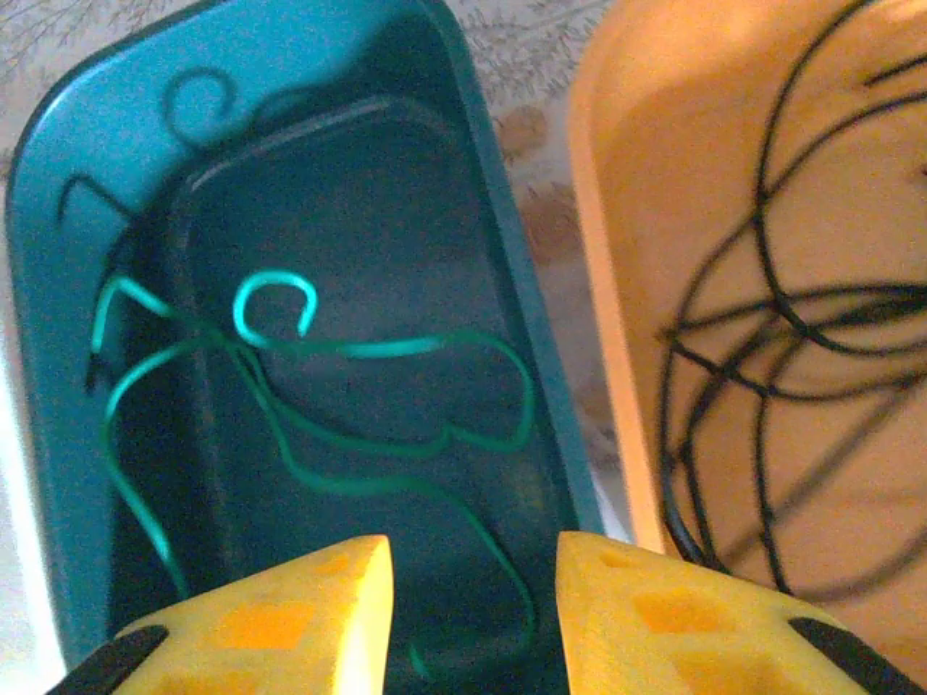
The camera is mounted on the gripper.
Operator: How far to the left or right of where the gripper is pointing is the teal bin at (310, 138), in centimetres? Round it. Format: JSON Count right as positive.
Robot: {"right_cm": -6}
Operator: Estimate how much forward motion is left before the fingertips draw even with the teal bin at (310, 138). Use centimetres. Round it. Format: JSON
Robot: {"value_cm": 18}
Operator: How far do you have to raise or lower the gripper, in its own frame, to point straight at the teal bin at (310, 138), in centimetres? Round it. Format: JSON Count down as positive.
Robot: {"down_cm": -5}
